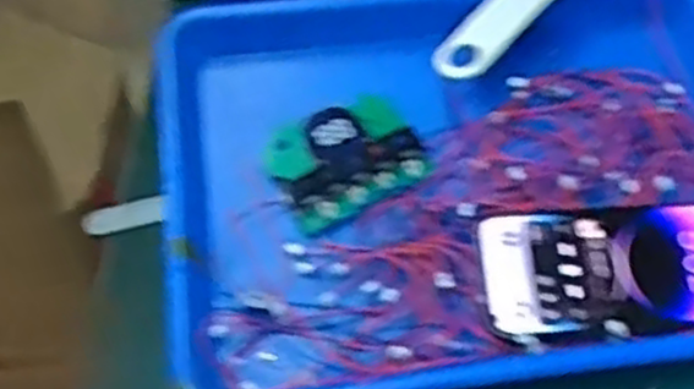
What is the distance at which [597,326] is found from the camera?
0.481 metres

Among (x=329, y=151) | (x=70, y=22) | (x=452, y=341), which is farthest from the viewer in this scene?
(x=70, y=22)

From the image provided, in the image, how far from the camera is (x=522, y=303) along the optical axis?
19.39 inches

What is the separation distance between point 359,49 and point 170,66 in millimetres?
112

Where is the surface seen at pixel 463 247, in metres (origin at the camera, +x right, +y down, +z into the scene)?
(0.061, 0.028, 0.510)

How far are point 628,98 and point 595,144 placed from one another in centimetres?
3.7

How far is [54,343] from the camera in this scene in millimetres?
1232

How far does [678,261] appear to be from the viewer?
50.2cm

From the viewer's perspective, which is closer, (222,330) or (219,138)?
(222,330)

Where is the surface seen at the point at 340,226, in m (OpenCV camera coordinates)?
(-0.003, 0.017, 0.524)

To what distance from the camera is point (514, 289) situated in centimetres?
49.4

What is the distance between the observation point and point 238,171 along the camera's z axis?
547 mm

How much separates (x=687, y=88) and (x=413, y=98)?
0.162 meters

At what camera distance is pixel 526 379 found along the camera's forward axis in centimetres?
46.1

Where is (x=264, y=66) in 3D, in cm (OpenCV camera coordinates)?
(-4.9, -7.7, 58.6)

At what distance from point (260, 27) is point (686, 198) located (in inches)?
10.34

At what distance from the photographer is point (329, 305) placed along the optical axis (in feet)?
1.665

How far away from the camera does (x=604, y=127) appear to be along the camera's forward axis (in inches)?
21.61

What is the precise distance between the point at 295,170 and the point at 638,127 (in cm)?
19.8

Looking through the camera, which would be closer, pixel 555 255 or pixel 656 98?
pixel 555 255

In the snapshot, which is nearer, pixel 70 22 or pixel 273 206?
pixel 273 206

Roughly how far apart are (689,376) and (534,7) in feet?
0.745

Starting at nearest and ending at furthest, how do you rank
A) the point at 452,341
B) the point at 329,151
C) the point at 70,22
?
1. the point at 452,341
2. the point at 329,151
3. the point at 70,22
